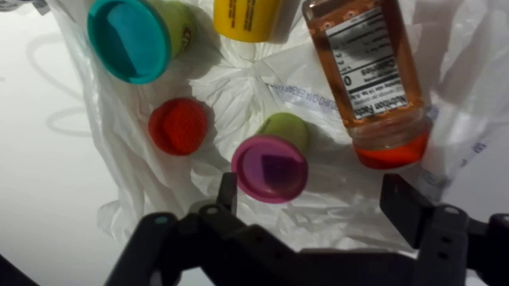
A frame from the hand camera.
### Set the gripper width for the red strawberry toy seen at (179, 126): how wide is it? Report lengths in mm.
45

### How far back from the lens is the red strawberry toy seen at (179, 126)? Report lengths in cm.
21.5

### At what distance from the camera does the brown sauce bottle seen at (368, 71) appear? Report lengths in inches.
6.0

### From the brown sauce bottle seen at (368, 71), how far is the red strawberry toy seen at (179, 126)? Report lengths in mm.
133

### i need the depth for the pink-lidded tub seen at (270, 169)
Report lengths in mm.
178

